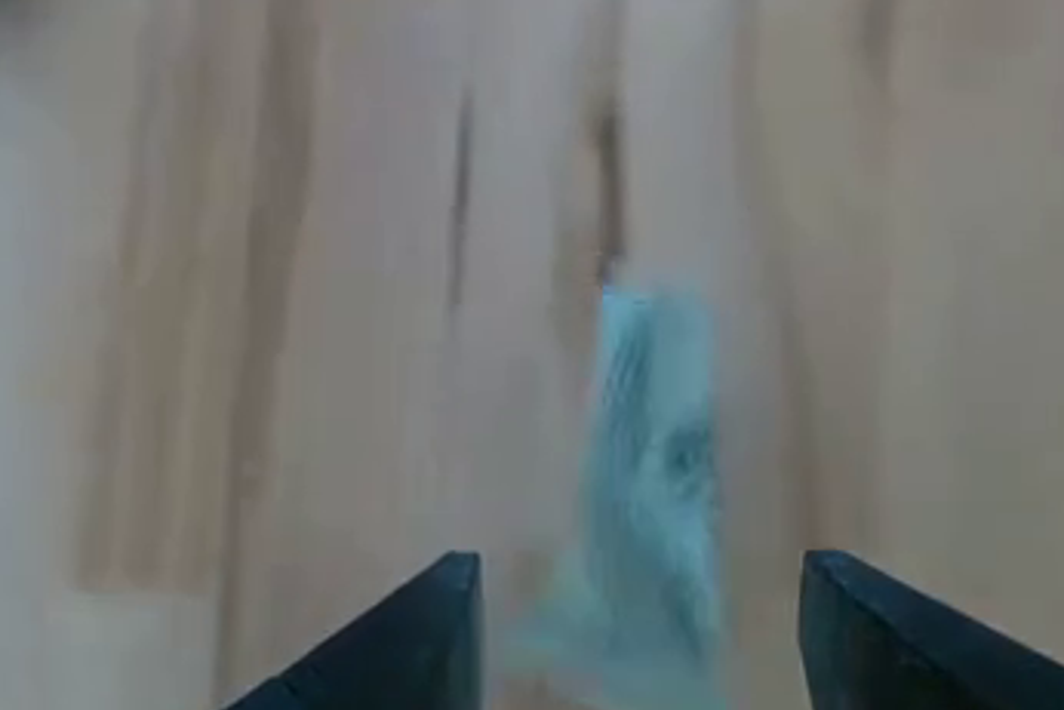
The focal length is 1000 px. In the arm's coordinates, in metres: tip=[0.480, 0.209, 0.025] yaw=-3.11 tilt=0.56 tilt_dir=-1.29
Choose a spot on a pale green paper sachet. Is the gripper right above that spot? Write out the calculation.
Pale green paper sachet: pixel (631, 554)
Where the gripper would land: (659, 600)
Gap right in the picture ≈ -0.003 m
Gap up in the picture ≈ 0.005 m
Picture right, in the arm's axes = (cos(yaw), sin(yaw)) = (cos(-3.11), sin(-3.11)) = (-1.000, -0.032)
Picture up, in the arm's axes = (-sin(yaw), cos(yaw)) = (0.032, -1.000)
Move = gap right × picture right + gap up × picture up = -0.003 × (-1.000, -0.032) + 0.005 × (0.032, -1.000) = (0.003, -0.005) m
Target = tip + move = (0.480, 0.209) + (0.003, -0.005) = (0.483, 0.204) m
Distance to move = √(0.003² + (-0.005)²) = 0.006 m
Lined up (within 0.02 m)? 0.006 < 0.02, so yes
